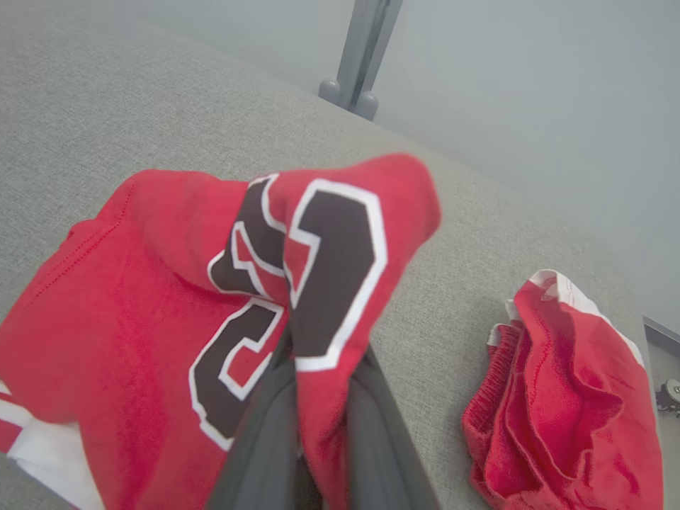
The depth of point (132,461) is 0.120 m.
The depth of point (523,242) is 0.347 m.
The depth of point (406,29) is 0.583 m.
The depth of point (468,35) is 0.558 m.
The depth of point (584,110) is 0.568 m.
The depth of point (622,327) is 0.317 m.
